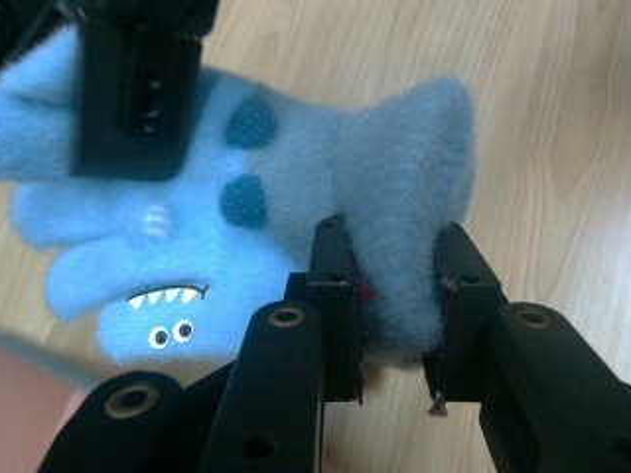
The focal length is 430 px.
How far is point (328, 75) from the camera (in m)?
0.299
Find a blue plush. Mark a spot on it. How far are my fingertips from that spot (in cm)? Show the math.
Where the fingertips would meet: pixel (381, 265), depth ≈ 11.4 cm
Blue plush: pixel (184, 247), depth ≈ 11.3 cm
Forward = object depth − fingertip depth = 11.3 − 11.4 = -0.1 cm
Right of the fingertips ≈ -5.2 cm
Down from the fingertips ≈ -0.5 cm
Straight-line distance = √(forward² + right² + down²) = √((-0.1)² + (-5.2)² + (-0.5)²) = 5.2 cm
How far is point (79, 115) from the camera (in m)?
0.096
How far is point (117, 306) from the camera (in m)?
0.113
